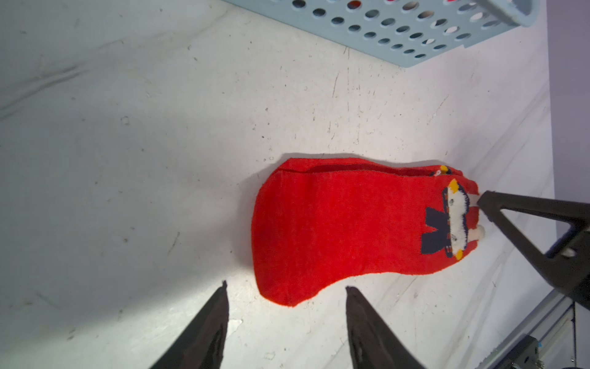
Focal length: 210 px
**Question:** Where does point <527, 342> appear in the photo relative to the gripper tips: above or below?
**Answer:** below

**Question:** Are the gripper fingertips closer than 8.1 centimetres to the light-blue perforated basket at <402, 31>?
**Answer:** no

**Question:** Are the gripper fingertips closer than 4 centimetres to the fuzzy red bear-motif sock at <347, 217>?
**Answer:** no

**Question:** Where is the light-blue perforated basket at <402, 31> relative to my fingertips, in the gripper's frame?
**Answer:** 8.0 centimetres to the right / 11.1 centimetres up / 11.4 centimetres forward

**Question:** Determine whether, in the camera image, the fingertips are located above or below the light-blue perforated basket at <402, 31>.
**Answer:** below

